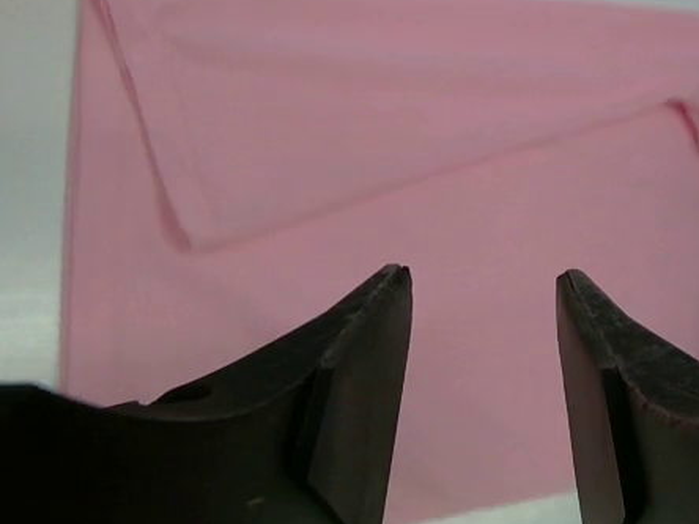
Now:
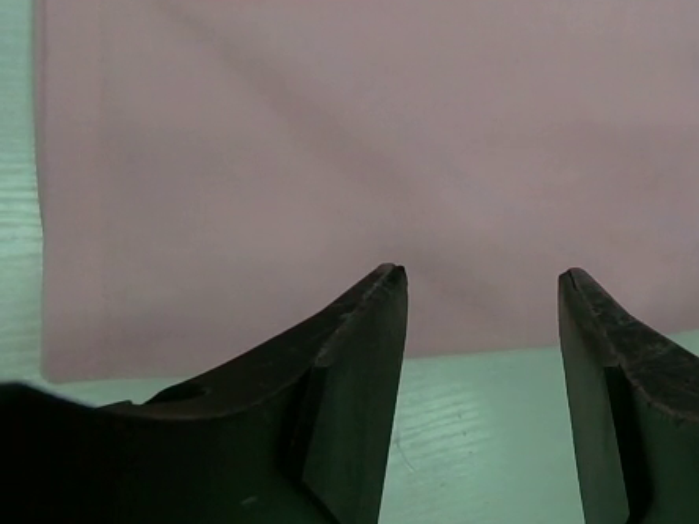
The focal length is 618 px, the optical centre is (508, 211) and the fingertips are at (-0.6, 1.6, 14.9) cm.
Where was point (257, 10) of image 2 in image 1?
[238, 261]
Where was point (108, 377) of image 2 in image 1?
out of view
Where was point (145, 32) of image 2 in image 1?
[148, 292]
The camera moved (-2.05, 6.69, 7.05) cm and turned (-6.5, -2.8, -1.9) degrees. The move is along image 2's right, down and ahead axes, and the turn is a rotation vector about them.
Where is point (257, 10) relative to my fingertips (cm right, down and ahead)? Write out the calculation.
Same point in image 1: (238, 261)
Lens distortion: small
Without the rotation = (238, 261) rotated by (6.5, 2.8, 1.9) degrees = (273, 182)
Shift in y = 182 - 10 = 172 px
Pixels from centre = 182 - 211 = -29 px
Depth = (focal length × move down - pixels from centre × move ahead) / shift = (618 × 6.69 - (-29) × 7.05) / 172 = (4134.42 - (-204.45)) / 172 = 4338.87 / 172 = 25.2 cm
Right of the camera = (x - centre x) × depth / focal length = (257 - 508) × 25.2 / 618 = -10.2 cm
Down from the camera = (y - centre y) × depth / focal length = (10 - 211) × 25.2 / 618 = -8.2 cm
From the fingertips = (right, down, depth) - fingertips = (-10.2, -8.2, 25.2) - (-0.6, 1.6, 14.9) = (-9.6, -9.8, 10.3) cm
Would closing now pinch that exact spot? no
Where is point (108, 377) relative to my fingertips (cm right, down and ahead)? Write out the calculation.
Same point in image 1: out of view, so can't triangulate
Depth ≈ 21.6 cm
Right of the camera ≈ -14.2 cm
Down from the camera ≈ 5.9 cm
From the fingertips = (right, down, depth) - fingertips = (-14.2, 5.9, 21.6) - (-0.6, 1.6, 14.9) = (-13.6, 4.3, 6.7) cm
Would closing now pinch that exact spot? no
